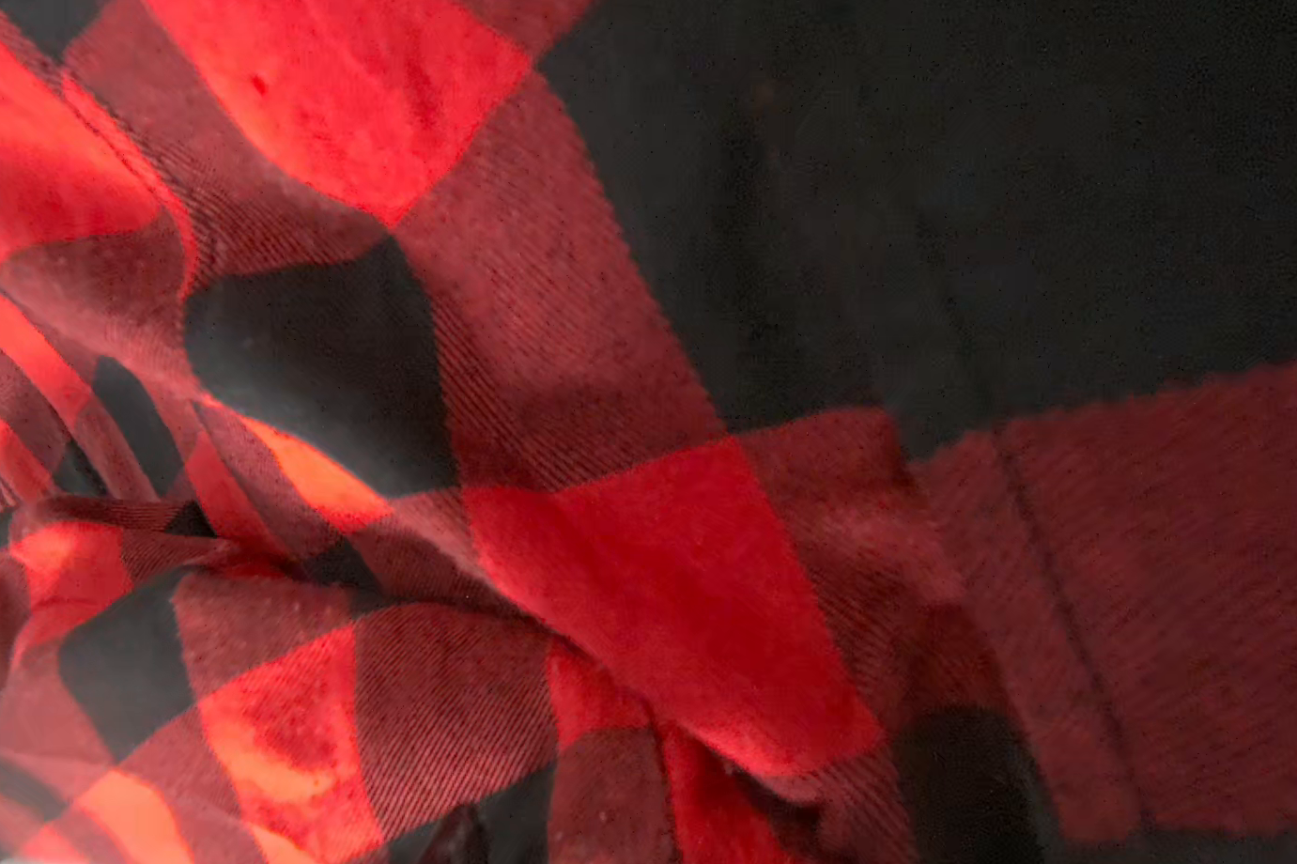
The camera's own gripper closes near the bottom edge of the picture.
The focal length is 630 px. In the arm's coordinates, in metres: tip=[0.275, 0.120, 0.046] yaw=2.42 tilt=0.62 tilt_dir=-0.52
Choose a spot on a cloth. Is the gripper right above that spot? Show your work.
Cloth: pixel (588, 378)
Where the gripper would land: (587, 842)
Gap right in the picture ≈ -0.012 m
Gap up in the picture ≈ 0.061 m
Picture right, in the arm's axes = (cos(yaw), sin(yaw)) = (cos(2.42), sin(2.42)) = (-0.751, 0.661)
Picture up, in the arm's axes = (-sin(yaw), cos(yaw)) = (-0.661, -0.751)
Move = gap right × picture right + gap up × picture up = -0.012 × (-0.751, 0.661) + 0.061 × (-0.661, -0.751) = (-0.031, -0.054) m
Target = tip + move = (0.275, 0.120) + (-0.031, -0.054) = (0.244, 0.066) m
Distance to move = √((-0.031)² + (-0.054)²) = 0.062 m
Lined up (within 0.02 m)? 0.062 ≥ 0.02, so no
